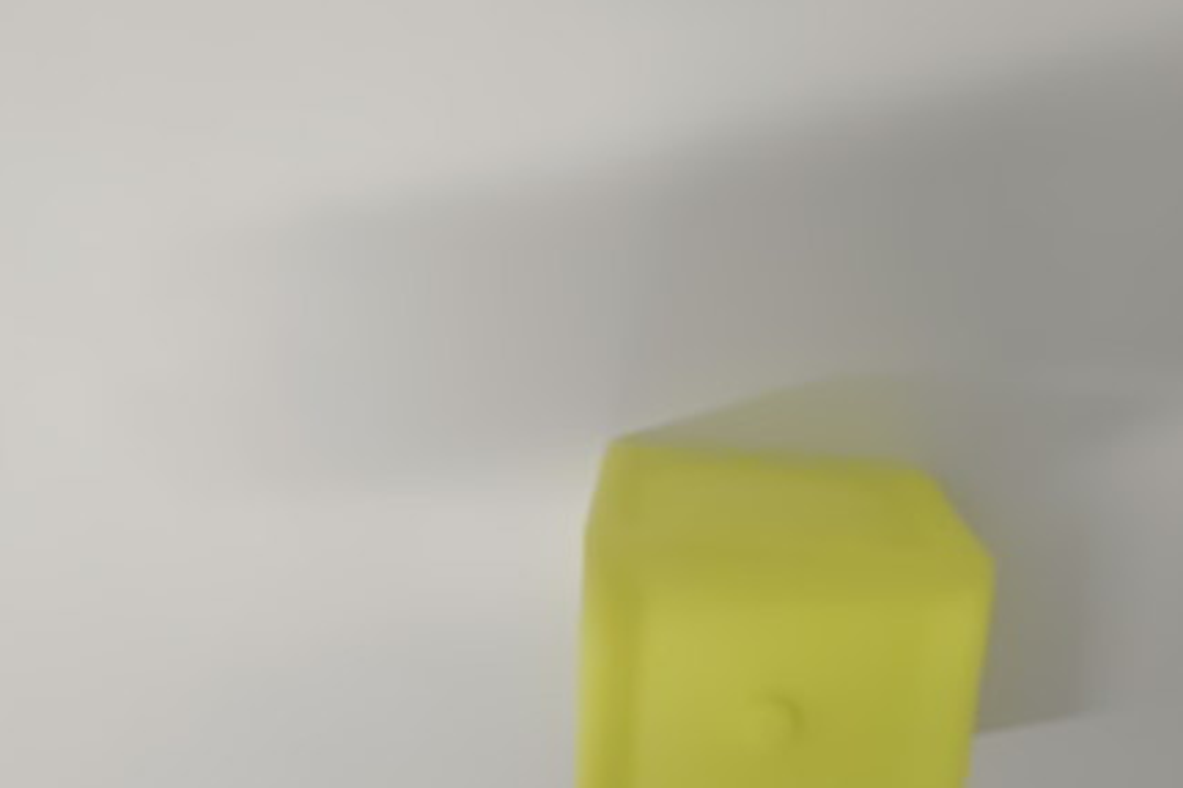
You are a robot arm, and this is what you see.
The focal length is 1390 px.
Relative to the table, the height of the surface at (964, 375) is 0.0 cm.
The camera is 22.6 cm above the table.
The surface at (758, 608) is 5.1 cm above the table.
